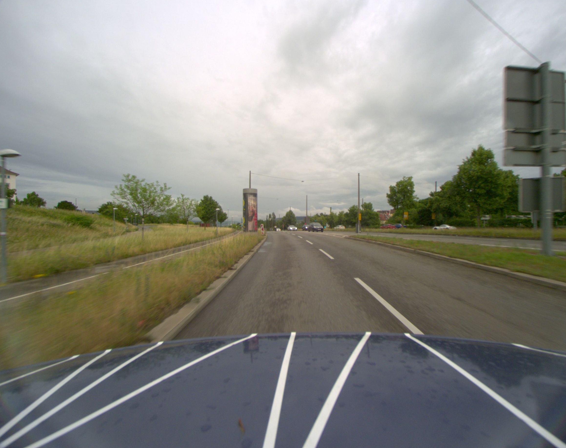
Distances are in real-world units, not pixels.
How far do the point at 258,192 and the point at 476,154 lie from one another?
2454cm

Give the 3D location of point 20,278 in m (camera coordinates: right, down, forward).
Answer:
(-8.55, 1.76, 7.73)

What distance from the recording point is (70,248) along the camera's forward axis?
35.7 feet

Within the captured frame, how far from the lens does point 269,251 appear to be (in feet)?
40.0

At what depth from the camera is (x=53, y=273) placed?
27.8 feet

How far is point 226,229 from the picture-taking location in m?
44.2

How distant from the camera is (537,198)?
6.04 meters

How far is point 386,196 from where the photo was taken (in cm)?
3381

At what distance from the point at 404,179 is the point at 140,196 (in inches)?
1332

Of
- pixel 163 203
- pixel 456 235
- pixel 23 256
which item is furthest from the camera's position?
pixel 456 235

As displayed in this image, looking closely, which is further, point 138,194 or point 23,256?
point 138,194

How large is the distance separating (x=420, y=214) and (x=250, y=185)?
42409 mm

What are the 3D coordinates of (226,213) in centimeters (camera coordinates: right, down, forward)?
(-1713, -316, 6965)

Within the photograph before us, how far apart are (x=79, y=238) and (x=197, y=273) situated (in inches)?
938

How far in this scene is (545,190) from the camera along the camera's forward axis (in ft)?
19.1

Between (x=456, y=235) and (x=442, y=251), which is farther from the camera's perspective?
(x=456, y=235)

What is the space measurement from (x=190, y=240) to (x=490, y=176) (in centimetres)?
3064

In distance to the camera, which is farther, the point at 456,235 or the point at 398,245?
the point at 456,235

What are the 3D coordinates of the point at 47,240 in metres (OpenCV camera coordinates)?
(-19.85, 1.40, 19.84)

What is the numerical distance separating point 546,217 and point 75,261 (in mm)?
16528

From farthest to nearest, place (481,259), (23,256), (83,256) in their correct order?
(83,256) → (23,256) → (481,259)

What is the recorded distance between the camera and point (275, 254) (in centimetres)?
1122

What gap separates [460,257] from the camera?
7.33 m
